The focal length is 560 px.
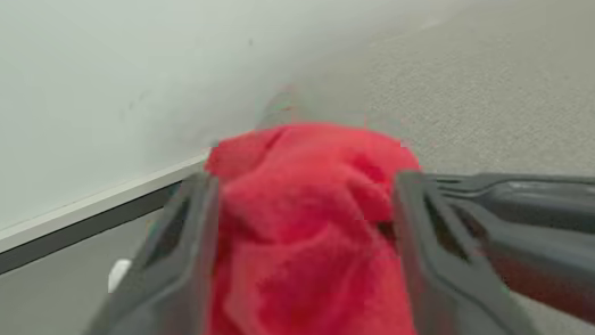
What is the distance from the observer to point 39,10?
0.60 meters

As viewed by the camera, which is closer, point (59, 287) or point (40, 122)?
point (40, 122)

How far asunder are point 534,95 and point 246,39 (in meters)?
0.42

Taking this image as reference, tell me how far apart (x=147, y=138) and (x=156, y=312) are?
2.473 feet

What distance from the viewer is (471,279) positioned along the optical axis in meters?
0.08

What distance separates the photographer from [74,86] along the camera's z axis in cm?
68.3

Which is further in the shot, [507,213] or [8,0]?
[8,0]

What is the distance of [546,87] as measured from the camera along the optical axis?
598 mm

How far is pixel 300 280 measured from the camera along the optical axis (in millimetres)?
120

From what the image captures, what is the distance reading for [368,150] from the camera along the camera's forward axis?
0.437ft

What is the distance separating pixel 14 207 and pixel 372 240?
0.71 meters

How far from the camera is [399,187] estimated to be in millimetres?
106

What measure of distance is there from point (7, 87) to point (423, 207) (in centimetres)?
64.3

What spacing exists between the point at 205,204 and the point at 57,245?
76.5 centimetres

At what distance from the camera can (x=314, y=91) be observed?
0.61m

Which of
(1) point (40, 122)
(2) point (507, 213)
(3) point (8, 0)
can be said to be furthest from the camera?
(1) point (40, 122)

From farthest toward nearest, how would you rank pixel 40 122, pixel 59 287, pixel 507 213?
pixel 59 287 → pixel 40 122 → pixel 507 213

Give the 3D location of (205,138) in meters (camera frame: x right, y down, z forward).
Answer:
(-0.144, -0.047, 0.876)

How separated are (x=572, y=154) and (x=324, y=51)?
21.03 inches

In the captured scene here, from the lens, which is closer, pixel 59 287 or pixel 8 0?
pixel 8 0

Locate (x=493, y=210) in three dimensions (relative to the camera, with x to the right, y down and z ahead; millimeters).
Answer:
(50, 11, 142)

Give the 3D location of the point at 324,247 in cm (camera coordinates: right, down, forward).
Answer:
(0.6, 1.7, 12.1)

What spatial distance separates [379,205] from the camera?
125mm
